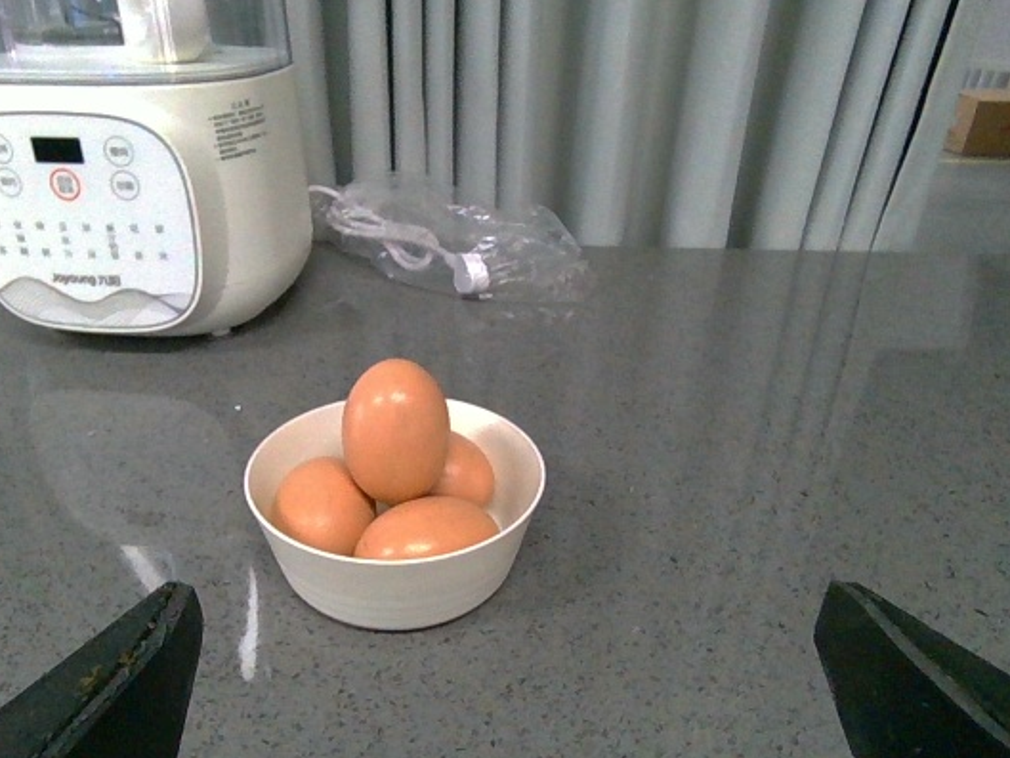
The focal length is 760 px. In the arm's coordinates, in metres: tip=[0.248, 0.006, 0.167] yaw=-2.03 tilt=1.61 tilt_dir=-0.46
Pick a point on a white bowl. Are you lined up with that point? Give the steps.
White bowl: at (428, 590)
Going straight down, the gripper lands: below the picture
Gap right in the picture ≈ -0.012 m
Gap up in the picture ≈ 0.133 m
Picture right, in the arm's axes = (cos(yaw), sin(yaw)) = (cos(-2.03), sin(-2.03)) = (-0.443, -0.896)
Picture up, in the arm's axes = (-sin(yaw), cos(yaw)) = (0.896, -0.443)
Move = gap right × picture right + gap up × picture up = -0.012 × (-0.443, -0.896) + 0.133 × (0.896, -0.443) = (0.124, -0.048) m
Target = tip + move = (0.248, 0.006) + (0.124, -0.048) = (0.372, -0.042) m
Length of the move = √(0.124² + (-0.048)²) = 0.133 m
Lined up (within 0.02 m)? 0.133 ≥ 0.02, so no
